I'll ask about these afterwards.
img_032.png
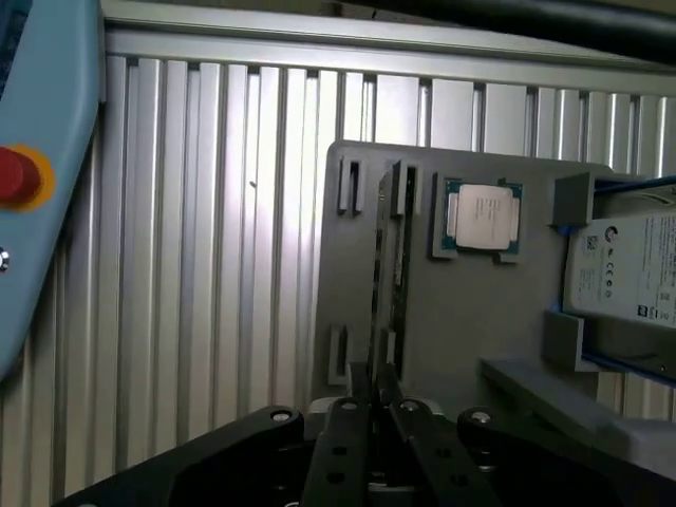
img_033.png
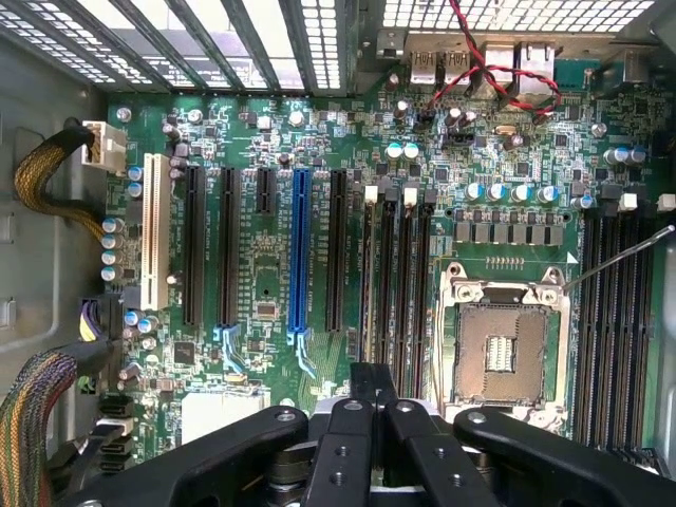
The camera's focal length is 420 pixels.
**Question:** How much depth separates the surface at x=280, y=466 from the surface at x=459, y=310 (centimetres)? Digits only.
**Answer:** 13.7

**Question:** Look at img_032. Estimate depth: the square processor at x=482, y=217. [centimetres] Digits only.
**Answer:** 27.3

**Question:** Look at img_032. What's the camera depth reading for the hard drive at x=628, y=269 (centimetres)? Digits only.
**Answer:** 23.2

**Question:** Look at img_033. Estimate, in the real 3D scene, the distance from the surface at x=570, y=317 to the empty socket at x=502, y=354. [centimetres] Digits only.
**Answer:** 4.5

